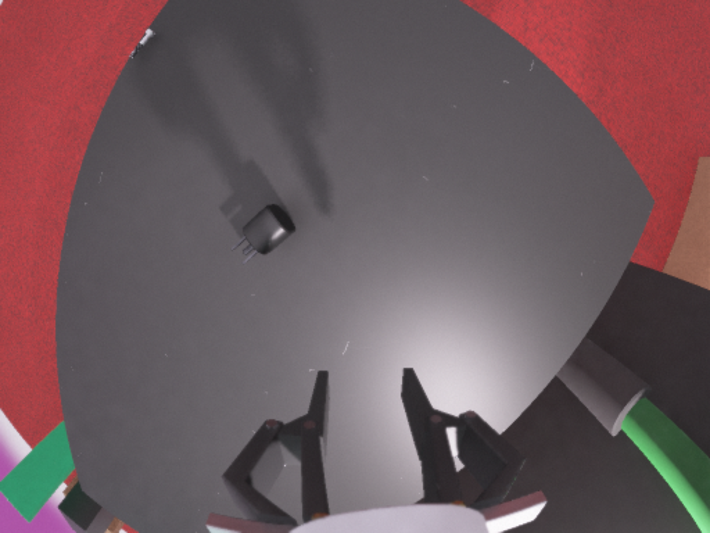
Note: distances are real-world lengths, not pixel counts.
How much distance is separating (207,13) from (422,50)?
0.193m

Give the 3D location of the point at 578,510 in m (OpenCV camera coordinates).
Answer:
(0.312, 0.339, 0.215)

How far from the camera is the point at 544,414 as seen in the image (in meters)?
0.396

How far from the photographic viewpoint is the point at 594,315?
0.732ft

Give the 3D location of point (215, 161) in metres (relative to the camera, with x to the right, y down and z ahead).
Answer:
(-0.109, -0.082, 0.200)

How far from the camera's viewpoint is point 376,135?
0.637 ft

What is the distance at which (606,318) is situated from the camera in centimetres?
37.6

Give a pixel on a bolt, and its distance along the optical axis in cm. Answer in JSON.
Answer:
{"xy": [143, 42], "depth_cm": 16.4}

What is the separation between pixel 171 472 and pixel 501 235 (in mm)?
514

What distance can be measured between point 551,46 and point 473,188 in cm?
103.0

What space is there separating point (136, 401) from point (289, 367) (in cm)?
22.8

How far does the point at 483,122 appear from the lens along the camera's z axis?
0.619ft

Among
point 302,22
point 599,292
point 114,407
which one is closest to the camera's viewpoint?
point 302,22

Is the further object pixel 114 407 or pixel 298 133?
pixel 114 407

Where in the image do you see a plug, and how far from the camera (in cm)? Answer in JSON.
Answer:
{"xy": [266, 231], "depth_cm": 17.9}

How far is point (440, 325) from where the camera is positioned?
0.226m

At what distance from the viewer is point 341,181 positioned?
0.202 metres

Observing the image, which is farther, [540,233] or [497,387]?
[497,387]

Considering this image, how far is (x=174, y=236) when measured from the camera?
0.214m
